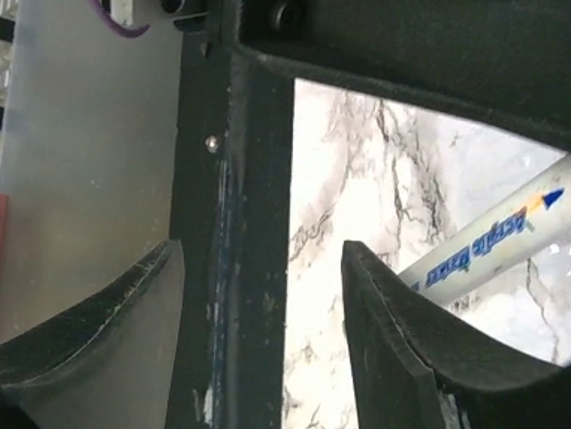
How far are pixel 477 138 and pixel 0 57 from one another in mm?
688

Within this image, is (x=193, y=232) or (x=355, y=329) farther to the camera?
(x=193, y=232)

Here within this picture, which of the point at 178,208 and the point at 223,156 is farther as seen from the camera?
the point at 178,208

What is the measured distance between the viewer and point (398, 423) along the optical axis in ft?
0.259

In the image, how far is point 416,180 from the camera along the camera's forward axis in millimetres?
300

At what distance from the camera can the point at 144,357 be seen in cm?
10.9

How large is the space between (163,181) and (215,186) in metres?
0.066

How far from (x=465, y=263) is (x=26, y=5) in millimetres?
757

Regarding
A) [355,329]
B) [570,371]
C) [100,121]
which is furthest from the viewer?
[100,121]

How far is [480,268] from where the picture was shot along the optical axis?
0.126 m

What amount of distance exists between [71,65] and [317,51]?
1.834ft

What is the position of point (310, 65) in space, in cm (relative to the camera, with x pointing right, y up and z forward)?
(0.5, 3.0, 11.5)

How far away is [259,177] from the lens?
384 millimetres

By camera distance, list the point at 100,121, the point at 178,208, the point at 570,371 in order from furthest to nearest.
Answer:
the point at 100,121 → the point at 178,208 → the point at 570,371

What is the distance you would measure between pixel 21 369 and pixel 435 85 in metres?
0.083

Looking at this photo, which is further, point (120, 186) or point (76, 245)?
point (76, 245)

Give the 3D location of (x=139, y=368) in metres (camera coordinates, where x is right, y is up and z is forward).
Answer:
(-0.026, -0.028, 0.107)

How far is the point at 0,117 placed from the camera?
732 millimetres

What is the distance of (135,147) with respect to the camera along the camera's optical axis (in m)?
0.495

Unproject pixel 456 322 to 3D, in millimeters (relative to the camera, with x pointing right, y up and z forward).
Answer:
(27, -17, 95)

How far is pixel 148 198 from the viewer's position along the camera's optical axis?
0.472 m

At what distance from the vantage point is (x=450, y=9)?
10.1 cm
